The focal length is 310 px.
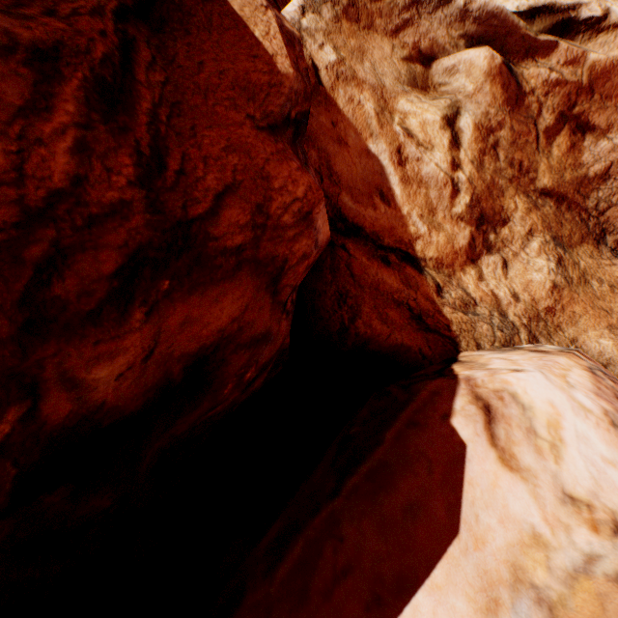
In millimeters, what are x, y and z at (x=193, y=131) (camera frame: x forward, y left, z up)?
(3271, 1222, 1876)

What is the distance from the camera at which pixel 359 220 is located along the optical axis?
713 cm

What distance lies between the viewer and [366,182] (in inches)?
284

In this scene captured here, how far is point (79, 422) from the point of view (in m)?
2.65

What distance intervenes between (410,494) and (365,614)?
1.31 meters

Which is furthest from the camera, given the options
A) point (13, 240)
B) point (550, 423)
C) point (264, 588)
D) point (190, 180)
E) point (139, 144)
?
point (550, 423)

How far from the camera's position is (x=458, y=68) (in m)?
7.30

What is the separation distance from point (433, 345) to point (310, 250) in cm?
444

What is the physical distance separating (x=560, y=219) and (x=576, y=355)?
3.78m

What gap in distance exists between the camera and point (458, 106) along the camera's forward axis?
23.8 feet

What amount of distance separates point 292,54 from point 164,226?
326cm

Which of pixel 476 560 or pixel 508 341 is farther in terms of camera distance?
pixel 508 341

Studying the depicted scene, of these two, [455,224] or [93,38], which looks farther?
[455,224]

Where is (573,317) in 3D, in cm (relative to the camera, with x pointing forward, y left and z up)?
(812, -694, -22)

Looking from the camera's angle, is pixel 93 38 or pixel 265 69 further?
pixel 265 69

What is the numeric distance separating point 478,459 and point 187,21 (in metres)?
6.58

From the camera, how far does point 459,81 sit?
289 inches

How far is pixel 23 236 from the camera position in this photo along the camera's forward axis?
6.91 ft

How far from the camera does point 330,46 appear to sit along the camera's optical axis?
6.77 meters

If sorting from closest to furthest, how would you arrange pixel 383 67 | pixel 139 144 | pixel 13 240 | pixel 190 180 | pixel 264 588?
pixel 13 240, pixel 139 144, pixel 190 180, pixel 264 588, pixel 383 67

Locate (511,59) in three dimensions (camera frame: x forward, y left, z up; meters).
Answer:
(7.43, -4.86, 6.00)

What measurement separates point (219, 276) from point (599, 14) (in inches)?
429

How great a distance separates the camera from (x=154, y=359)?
10.2 ft
